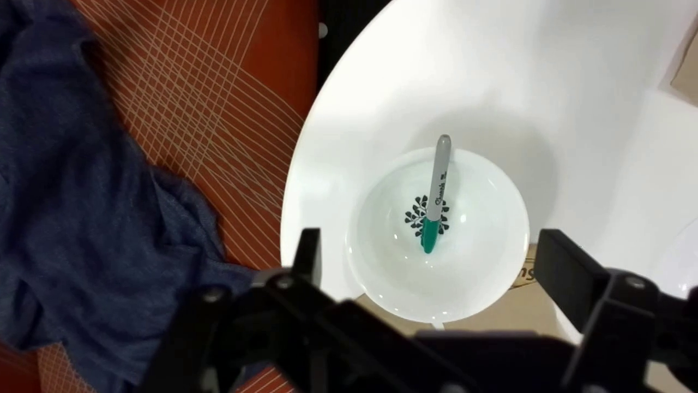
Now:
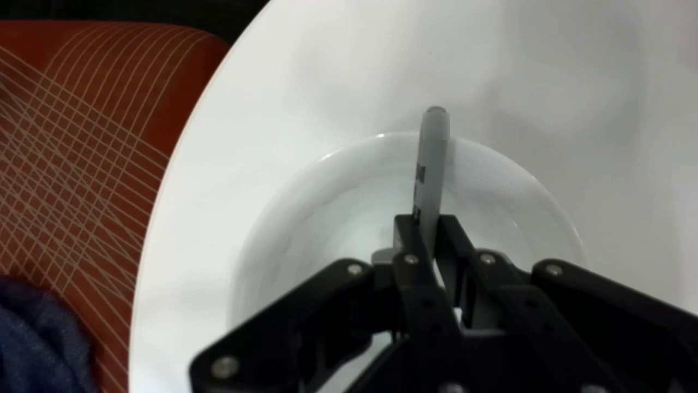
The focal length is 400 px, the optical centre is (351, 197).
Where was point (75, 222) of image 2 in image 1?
[197, 130]
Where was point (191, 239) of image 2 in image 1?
[312, 178]
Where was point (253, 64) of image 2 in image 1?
[351, 73]
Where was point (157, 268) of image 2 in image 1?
[294, 193]
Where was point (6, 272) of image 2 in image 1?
[154, 162]
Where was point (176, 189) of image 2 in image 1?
[304, 149]
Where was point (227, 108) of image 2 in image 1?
[334, 101]
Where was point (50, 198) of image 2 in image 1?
[178, 111]
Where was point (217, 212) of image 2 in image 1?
[327, 164]
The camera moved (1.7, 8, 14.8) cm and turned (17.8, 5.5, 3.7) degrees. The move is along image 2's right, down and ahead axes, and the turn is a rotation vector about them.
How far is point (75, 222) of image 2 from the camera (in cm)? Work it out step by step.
Match in image 1: (197, 130)
Lens distortion: small
With the camera's turn undone = (197, 130) rotated by (-17.8, -5.5, -3.7) degrees = (151, 267)
Shift in x = 151 - 75 = 76 px
Pixels from centre = 151 - 351 = -200 px
Depth = (focal length · move right - pixels from centre · move ahead) / shift = (400 · 1.7 - (-200) · 14.8) / 76 = (680 - (-2960)) / 76 = 3640 / 76 = 47.9 cm
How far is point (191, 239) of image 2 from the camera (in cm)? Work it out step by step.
Match in image 1: (312, 178)
Lens distortion: small
With the camera's turn undone = (312, 178) rotated by (-17.8, -5.5, -3.7) degrees = (273, 309)
Shift in x = 273 - 191 = 82 px
Pixels from centre = 273 - 351 = -78 px
Depth = (focal length · move right - pixels from centre · move ahead) / shift = (400 · 1.7 - (-78) · 14.8) / 82 = (680 - (-1154.4)) / 82 = 1834.4 / 82 = 22.4 cm
